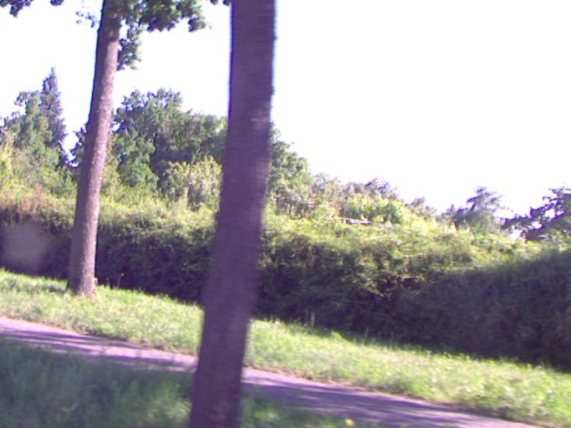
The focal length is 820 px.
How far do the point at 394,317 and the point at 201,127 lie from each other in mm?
58623

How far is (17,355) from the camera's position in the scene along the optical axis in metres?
6.50

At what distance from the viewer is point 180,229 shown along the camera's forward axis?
1820 centimetres

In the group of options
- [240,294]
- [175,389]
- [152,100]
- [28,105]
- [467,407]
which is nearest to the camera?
[240,294]

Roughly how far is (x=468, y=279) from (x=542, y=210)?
36.5m

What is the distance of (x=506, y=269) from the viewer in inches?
601

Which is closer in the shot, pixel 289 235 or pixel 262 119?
pixel 262 119

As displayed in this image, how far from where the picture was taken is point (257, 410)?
600 centimetres

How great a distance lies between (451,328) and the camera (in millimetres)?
15038

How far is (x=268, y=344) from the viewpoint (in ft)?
35.1

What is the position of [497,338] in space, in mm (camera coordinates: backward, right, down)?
(-14576, 3415, 1994)

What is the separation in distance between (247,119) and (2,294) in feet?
30.8

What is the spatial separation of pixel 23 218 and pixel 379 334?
1059cm

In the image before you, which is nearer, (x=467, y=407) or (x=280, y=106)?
(x=280, y=106)

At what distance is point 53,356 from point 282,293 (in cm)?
983

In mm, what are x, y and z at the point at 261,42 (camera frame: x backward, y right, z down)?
(-3791, -120, -742)

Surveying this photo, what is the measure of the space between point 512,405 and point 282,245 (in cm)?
868

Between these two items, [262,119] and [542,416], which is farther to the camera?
[542,416]

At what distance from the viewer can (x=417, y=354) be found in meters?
12.9

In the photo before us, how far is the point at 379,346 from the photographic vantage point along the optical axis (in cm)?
1310

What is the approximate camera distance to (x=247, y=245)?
3.77 m

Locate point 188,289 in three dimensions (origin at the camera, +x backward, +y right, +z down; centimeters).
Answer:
(-1768, -209, 156)

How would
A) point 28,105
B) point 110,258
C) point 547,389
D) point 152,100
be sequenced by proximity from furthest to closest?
point 152,100 → point 28,105 → point 110,258 → point 547,389
